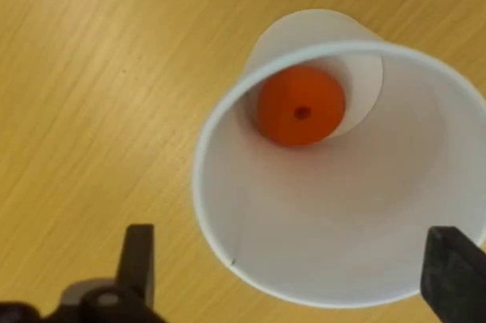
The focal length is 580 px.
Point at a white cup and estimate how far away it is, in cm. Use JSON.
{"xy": [316, 213], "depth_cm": 22.0}
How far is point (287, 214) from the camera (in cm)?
21.6
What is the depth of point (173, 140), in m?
0.290
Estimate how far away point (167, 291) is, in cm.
33.5
